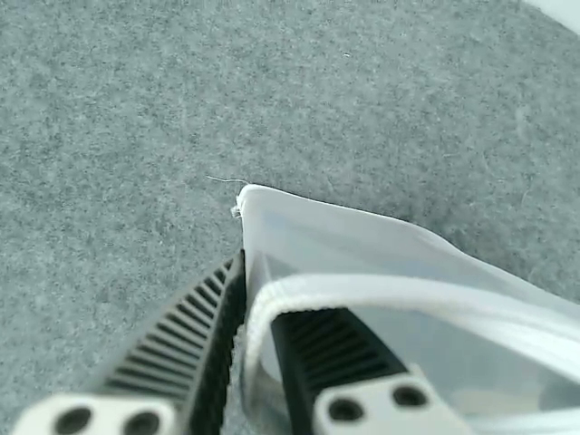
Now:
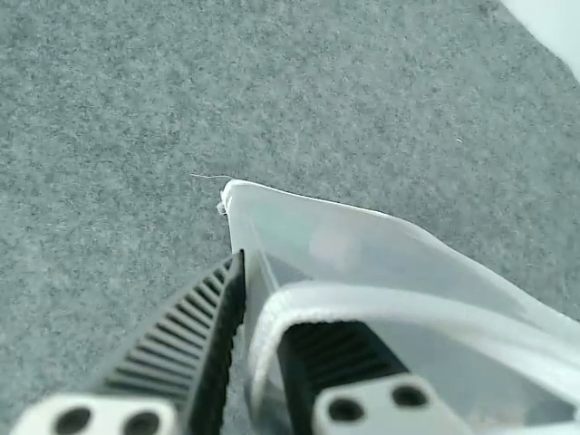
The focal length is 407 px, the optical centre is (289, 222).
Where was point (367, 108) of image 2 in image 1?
[251, 53]
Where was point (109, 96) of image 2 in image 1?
out of view
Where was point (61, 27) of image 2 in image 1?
out of view
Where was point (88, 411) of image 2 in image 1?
on the gripper
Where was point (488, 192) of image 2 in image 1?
[395, 98]
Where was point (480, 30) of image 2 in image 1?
out of view
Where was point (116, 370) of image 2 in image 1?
on the gripper
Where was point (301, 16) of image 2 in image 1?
out of view
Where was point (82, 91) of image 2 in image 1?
out of view
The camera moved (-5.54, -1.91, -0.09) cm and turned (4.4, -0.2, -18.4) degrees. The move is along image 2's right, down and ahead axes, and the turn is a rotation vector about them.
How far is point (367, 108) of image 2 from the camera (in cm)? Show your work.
Match in image 1: (251, 53)
Lens distortion: small
With the camera's turn undone = (251, 53) rotated by (-4.4, 0.2, 18.4) degrees = (302, 85)
Parallax in x = 302 − 367 = -65 px
Pixels from centre = 302 − 289 = 13 px
Depth = (focal length × move right − pixels from centre × move ahead) ÷ parallax = (407 × (-5.54) − 13 × (-0.09)) ÷ (-65) = (-2254.78 − (-1.17)) ÷ (-65) = -2253.61 ÷ (-65) = 34.7 cm
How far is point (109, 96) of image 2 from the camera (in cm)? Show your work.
Match in image 1: out of view, so can't triangulate
Depth ≈ 30.5 cm
